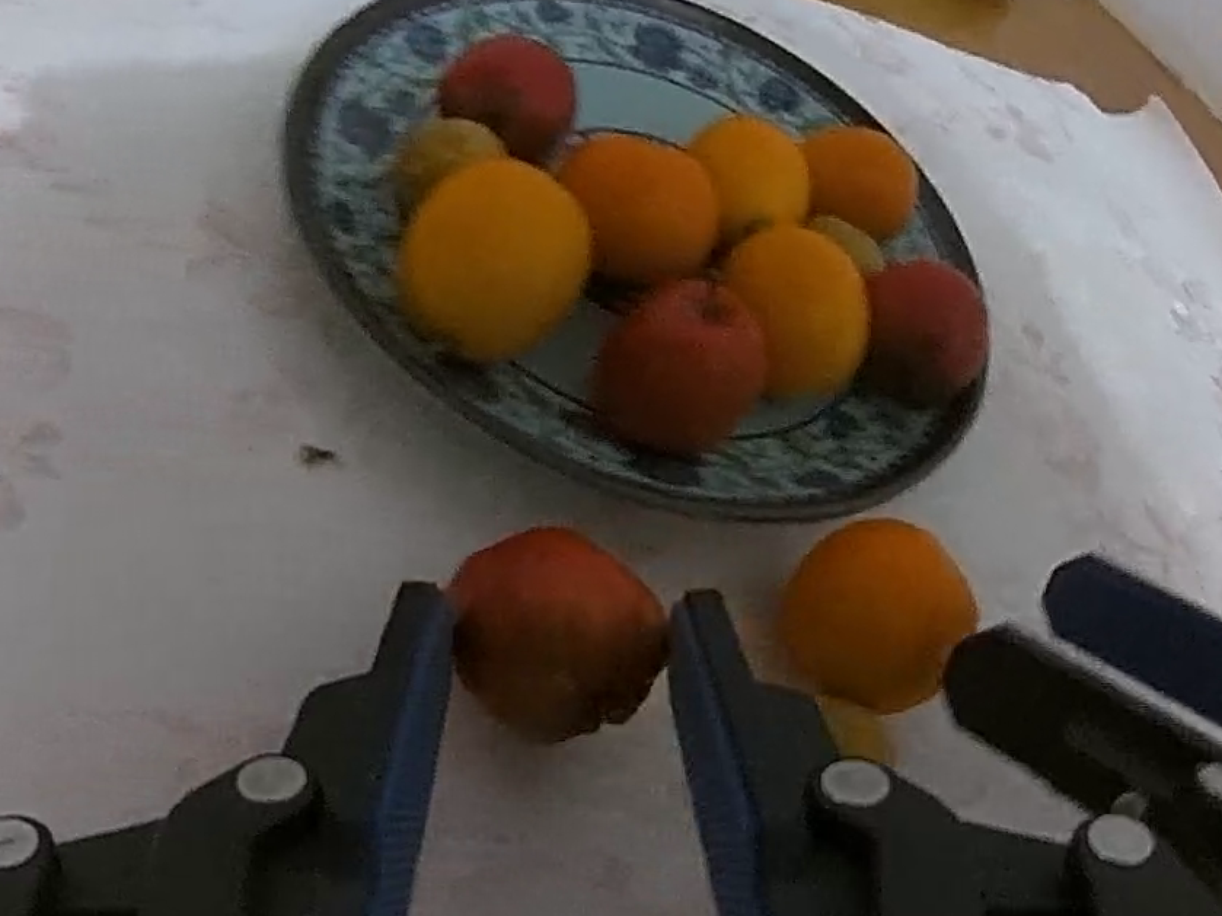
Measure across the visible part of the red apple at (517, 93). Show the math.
Actual span: about 2.9 cm
Edge pixels: (457, 58), (572, 125)
Span in the image = sqrt((572 - 457)^2 + (125 - 58)^2) = 133 px
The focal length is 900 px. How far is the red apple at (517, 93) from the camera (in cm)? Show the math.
Depth = focal length * actual span / span in the image = 900 * 2.9 / 133 = 19.6 cm
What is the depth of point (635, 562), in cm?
16.1
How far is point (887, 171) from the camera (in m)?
0.207
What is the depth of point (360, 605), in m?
0.142
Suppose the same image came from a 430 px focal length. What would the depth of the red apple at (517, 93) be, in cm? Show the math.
Depth = focal length * actual span / span in the image = 430 * 2.9 / 133 = 9.4 cm
